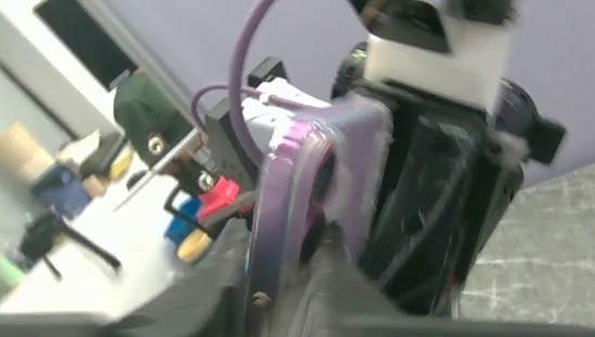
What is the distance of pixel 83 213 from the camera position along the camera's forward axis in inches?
111.96

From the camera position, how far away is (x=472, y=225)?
20.4 centimetres

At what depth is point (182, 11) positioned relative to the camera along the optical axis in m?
0.776

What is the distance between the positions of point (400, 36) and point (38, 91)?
3.520 meters

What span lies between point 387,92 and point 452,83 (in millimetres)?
28

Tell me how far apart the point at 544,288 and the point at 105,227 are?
259.4cm

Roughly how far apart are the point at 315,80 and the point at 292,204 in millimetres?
680

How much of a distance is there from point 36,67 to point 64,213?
3.354 feet

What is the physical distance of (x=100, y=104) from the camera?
323.2 centimetres

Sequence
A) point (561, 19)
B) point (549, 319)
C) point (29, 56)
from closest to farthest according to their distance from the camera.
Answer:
point (549, 319), point (561, 19), point (29, 56)

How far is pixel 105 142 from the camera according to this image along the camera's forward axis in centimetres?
320.3

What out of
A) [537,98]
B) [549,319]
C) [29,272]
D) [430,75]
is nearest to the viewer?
[549,319]

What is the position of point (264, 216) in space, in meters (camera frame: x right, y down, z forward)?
(-0.009, 0.013, 0.127)

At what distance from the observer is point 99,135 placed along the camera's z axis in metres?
3.254

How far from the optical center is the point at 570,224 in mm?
654

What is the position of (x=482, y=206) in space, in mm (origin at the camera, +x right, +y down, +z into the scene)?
(78, 16, 199)

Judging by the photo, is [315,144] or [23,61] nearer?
[315,144]

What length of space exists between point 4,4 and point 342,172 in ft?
11.473

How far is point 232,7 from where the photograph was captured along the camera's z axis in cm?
75.2

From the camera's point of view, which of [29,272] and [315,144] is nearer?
[315,144]

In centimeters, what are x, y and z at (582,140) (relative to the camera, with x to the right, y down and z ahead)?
(44.8, -4.4, 73.3)

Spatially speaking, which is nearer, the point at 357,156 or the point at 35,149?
the point at 357,156

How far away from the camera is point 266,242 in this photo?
0.126 metres
